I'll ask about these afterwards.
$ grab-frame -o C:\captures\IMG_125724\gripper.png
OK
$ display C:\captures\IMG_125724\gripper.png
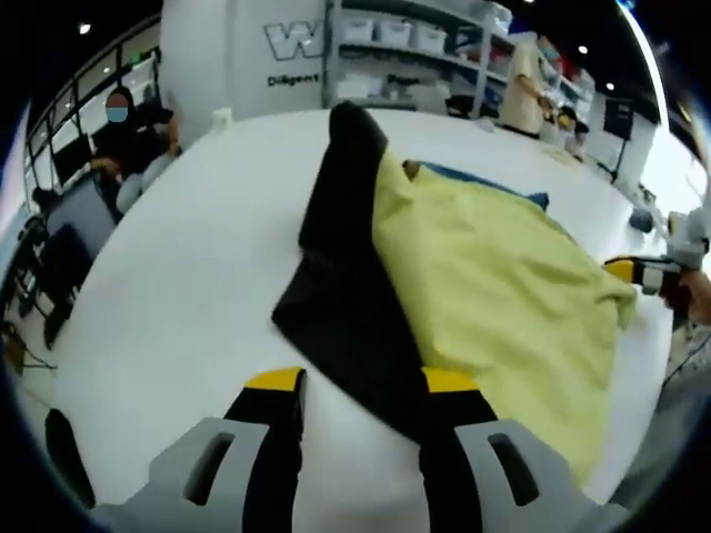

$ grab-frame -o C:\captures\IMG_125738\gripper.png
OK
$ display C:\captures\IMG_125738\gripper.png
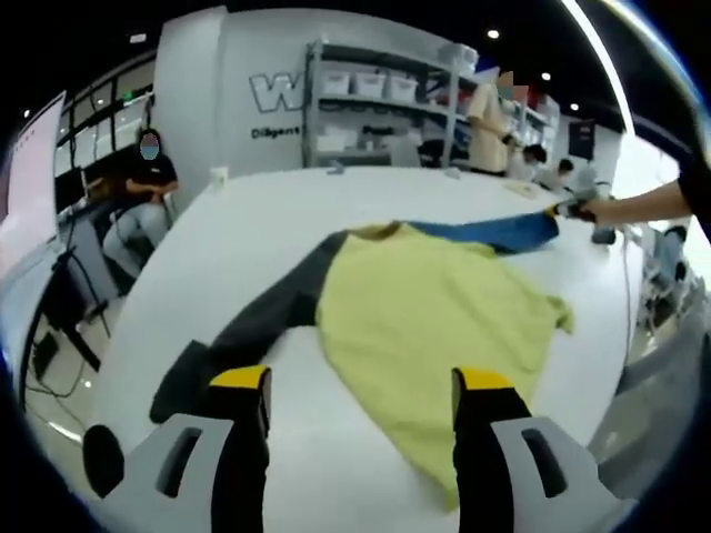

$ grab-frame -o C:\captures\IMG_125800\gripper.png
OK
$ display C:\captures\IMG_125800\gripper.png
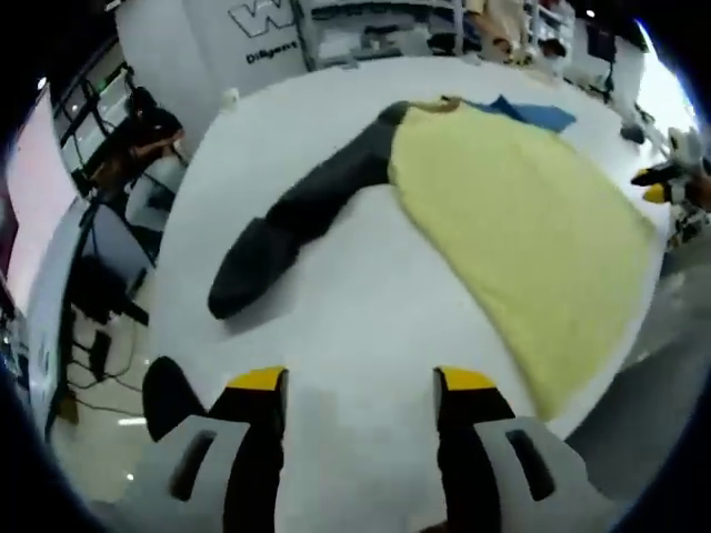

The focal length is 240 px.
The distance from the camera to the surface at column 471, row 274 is 16.4 centimeters.
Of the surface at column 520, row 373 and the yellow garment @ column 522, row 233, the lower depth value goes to the surface at column 520, row 373.
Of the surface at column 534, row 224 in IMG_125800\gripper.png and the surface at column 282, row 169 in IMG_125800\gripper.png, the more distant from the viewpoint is the surface at column 282, row 169 in IMG_125800\gripper.png.
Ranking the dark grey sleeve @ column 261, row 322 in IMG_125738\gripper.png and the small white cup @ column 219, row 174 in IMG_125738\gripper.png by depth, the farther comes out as the small white cup.
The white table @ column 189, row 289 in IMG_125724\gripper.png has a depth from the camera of 16.5 centimeters.
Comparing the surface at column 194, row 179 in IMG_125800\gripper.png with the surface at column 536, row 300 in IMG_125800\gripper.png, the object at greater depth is the surface at column 194, row 179 in IMG_125800\gripper.png.
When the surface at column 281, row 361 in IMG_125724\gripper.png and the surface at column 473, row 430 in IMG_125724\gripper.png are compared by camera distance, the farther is the surface at column 281, row 361 in IMG_125724\gripper.png.
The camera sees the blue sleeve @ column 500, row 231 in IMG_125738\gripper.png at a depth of 48.8 centimeters.
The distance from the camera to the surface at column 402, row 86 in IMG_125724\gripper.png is 208.5 centimeters.
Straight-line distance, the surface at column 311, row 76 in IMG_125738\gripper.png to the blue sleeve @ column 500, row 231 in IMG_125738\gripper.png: 249.6 centimeters.
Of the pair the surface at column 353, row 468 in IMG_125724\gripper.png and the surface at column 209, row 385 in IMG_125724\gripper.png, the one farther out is the surface at column 209, row 385 in IMG_125724\gripper.png.
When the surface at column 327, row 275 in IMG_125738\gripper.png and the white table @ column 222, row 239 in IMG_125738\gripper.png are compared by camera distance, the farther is the white table @ column 222, row 239 in IMG_125738\gripper.png.
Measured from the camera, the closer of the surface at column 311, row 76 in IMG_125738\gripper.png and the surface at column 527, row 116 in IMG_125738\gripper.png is the surface at column 311, row 76 in IMG_125738\gripper.png.
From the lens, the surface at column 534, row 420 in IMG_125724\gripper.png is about 9.7 centimeters away.
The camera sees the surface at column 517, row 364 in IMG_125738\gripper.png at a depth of 20.7 centimeters.
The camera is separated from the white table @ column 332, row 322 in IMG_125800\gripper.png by 16.7 centimeters.
